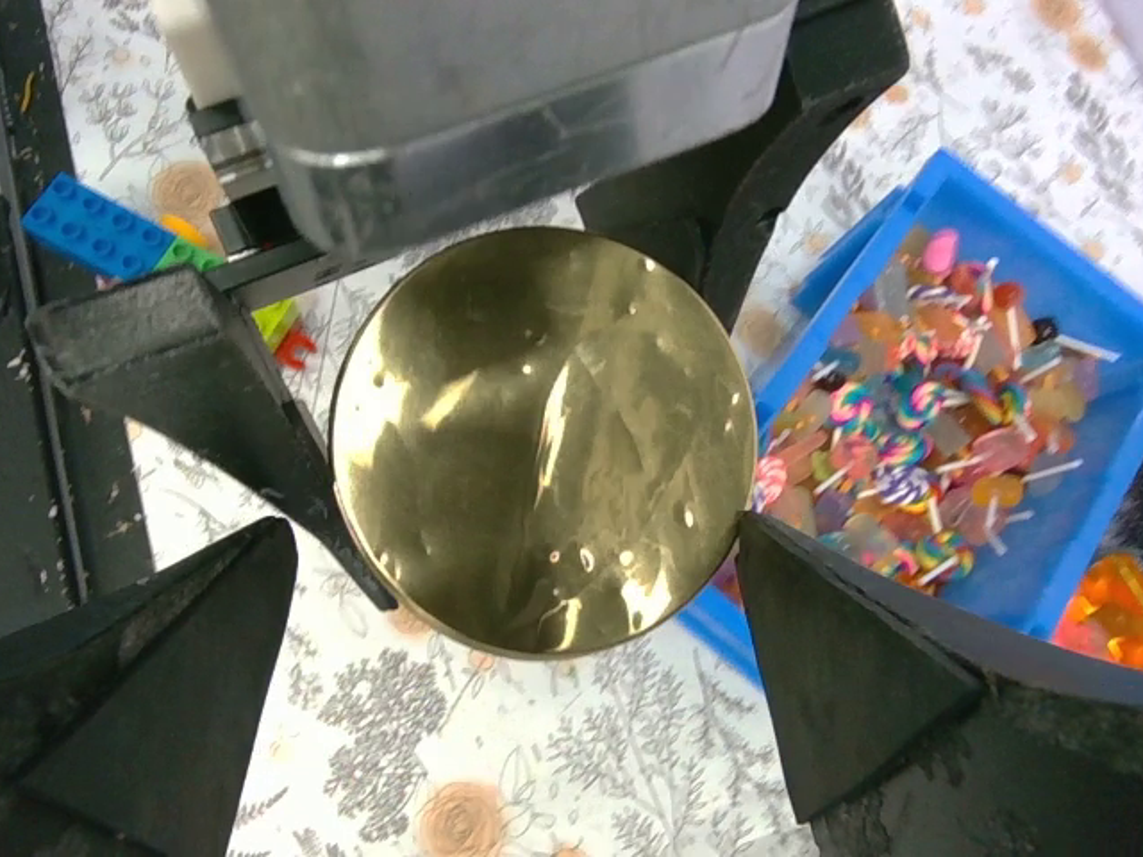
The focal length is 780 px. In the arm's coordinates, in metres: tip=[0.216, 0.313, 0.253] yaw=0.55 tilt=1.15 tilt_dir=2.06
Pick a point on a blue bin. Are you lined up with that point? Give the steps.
Blue bin: at (1017, 590)
Spot straight below the gripper: (512, 532)
Error right in the picture ≈ 0.237 m
Error up in the picture ≈ 0.004 m
Picture right, in the arm's axes = (cos(yaw), sin(yaw)) = (cos(0.55), sin(0.55)) = (0.853, 0.523)
Picture up, in the arm's axes = (-sin(yaw), cos(yaw)) = (-0.523, 0.853)
Move = error right * picture right + error up * picture up = 0.237 * (0.853, 0.523) + 0.004 * (-0.523, 0.853) = (0.200, 0.127) m
Target = tip + move = (0.216, 0.313) + (0.200, 0.127) = (0.416, 0.440) m
Distance to move = sqrt(0.200^2 + 0.127^2) = 0.237 m
Lined up (within 0.02 m)? 0.237 >= 0.02, so no
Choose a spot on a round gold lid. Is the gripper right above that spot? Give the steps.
Round gold lid: at (543, 418)
Spot straight below the gripper: (512, 532)
Error right in the picture ≈ 0.004 m
Error up in the picture ≈ 0.021 m
Picture right, in the arm's axes = (cos(yaw), sin(yaw)) = (cos(0.55), sin(0.55)) = (0.853, 0.523)
Picture up, in the arm's axes = (-sin(yaw), cos(yaw)) = (-0.523, 0.853)
Move = error right * picture right + error up * picture up = 0.004 * (0.853, 0.523) + 0.021 * (-0.523, 0.853) = (-0.008, 0.020) m
Target = tip + move = (0.216, 0.313) + (-0.008, 0.020) = (0.208, 0.333) m
Distance to move = sqrt((-0.008)^2 + 0.020^2) = 0.022 m
Lined up (within 0.02 m)? 0.022 >= 0.02, so no
